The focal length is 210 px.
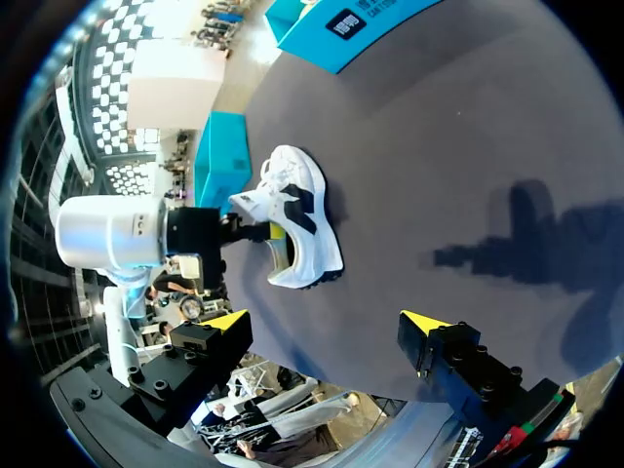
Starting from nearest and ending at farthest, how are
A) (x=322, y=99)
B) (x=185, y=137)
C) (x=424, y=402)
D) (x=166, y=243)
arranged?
(x=166, y=243), (x=424, y=402), (x=322, y=99), (x=185, y=137)

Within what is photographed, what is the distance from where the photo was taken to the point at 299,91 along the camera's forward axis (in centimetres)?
40.3

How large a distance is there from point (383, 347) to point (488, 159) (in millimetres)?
329

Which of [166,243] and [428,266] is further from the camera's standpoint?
[428,266]

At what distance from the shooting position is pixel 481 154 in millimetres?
178

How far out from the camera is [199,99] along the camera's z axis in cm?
360.0

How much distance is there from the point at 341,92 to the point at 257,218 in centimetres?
28.4

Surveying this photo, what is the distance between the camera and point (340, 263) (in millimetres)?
355

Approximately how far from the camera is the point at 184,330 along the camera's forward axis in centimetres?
6.8

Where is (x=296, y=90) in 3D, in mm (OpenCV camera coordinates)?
(-72, -375, 412)

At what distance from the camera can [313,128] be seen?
0.383 metres

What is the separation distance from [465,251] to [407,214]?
9.5 cm

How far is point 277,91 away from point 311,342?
698 millimetres

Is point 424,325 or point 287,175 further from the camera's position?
point 287,175

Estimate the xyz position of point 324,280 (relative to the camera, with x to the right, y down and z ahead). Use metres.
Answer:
(-0.003, 0.075, 0.374)

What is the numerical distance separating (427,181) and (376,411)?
190.1 cm

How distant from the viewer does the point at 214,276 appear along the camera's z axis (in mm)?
242

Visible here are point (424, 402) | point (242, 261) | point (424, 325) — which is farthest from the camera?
point (242, 261)

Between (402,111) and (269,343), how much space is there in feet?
2.532

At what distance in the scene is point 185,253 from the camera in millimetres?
221

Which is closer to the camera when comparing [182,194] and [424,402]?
[424,402]

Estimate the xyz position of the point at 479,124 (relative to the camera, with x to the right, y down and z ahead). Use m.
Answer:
(0.190, -0.143, 0.170)

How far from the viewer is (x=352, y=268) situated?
13.74 inches
